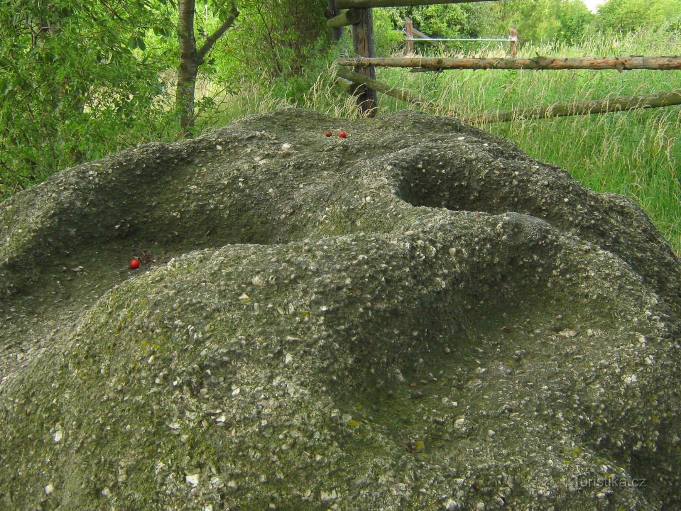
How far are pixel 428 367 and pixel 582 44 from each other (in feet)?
33.5

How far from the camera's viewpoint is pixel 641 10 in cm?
3651

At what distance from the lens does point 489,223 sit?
184 cm

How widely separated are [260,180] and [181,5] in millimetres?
4600

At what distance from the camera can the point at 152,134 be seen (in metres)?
4.78

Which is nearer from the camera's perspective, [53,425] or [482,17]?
[53,425]

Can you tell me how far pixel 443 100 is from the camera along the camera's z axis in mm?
6474

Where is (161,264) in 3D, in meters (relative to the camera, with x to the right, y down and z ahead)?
(-0.70, 0.03, 2.36)

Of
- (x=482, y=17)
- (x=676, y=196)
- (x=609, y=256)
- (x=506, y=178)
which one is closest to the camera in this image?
(x=609, y=256)

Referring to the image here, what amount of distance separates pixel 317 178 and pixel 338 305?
116 centimetres

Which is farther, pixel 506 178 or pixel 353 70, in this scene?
pixel 353 70

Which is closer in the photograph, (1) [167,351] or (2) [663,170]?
(1) [167,351]

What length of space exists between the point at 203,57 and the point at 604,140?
4071 millimetres

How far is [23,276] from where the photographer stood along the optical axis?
7.20ft

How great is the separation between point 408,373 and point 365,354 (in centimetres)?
14

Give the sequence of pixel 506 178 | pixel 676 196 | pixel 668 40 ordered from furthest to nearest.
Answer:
1. pixel 668 40
2. pixel 676 196
3. pixel 506 178

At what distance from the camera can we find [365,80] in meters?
7.26

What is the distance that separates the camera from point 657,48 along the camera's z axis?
29.8 ft

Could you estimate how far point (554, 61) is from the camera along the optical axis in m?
5.38

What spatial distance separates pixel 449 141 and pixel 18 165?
3.01m

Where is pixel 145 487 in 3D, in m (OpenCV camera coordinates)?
(-0.41, 0.49, 1.28)

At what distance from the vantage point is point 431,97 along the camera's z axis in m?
7.90

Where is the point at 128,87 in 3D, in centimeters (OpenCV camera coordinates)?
(-147, -117, 420)
